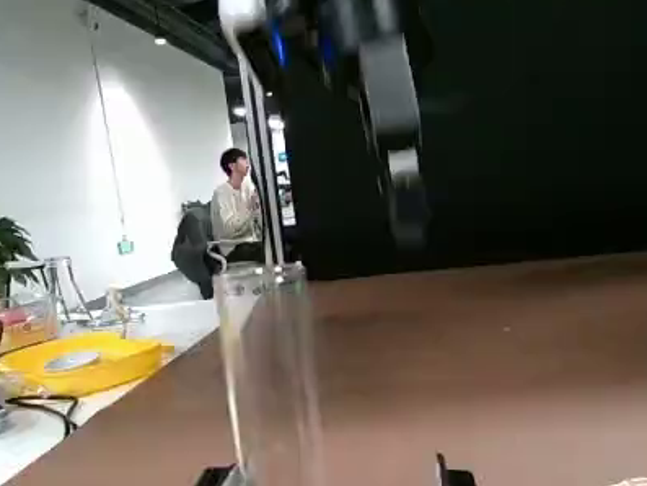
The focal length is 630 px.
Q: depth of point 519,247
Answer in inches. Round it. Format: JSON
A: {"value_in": 51}
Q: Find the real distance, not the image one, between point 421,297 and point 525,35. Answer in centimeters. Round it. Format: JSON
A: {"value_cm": 58}
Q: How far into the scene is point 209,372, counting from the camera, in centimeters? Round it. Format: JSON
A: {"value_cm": 73}
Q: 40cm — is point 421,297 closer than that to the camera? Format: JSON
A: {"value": false}
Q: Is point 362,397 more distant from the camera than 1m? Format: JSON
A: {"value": false}
